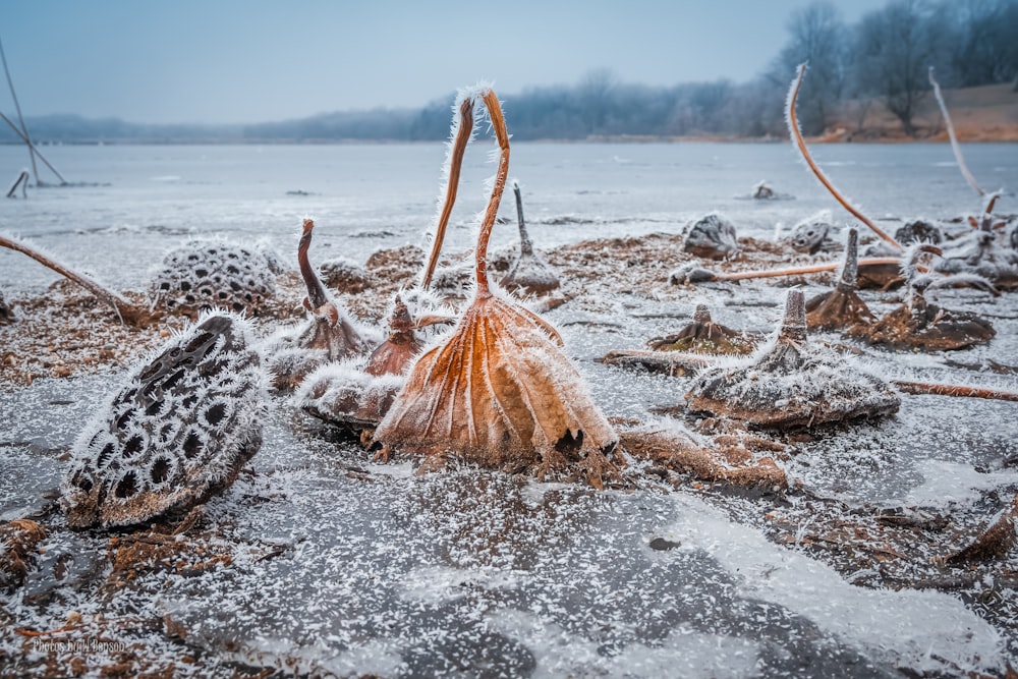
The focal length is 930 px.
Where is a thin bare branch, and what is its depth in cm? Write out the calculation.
Location: (953, 136)
Opposite edges: (929, 67), (987, 211)
Span in pixels = √((987 − 929)² + (211 − 67)²) = 155 px
Actual span ≈ 16.5 cm
Depth = focal length × actual span / span in pixels = 930 × 16.5 / 155 = 99.0 cm
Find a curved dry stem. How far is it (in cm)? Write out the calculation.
Location: (495, 189)
Opposite edges: (483, 295), (493, 92)
Span in pixels = √((493 − 483)² + (295 − 92)²) = 203 px
Actual span ≈ 9.6 cm
Depth = focal length × actual span / span in pixels = 930 × 9.6 / 203 = 44.0 cm
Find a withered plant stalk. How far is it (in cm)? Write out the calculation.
Location: (451, 186)
Opposite edges: (427, 288), (471, 97)
Span in pixels = √((471 − 427)² + (288 − 97)²) = 196 px
Actual span ≈ 9.7 cm
Depth = focal length × actual span / span in pixels = 930 × 9.7 / 196 = 46.0 cm
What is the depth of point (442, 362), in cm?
46.1
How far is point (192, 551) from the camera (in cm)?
38.0
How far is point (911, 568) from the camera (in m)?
0.376
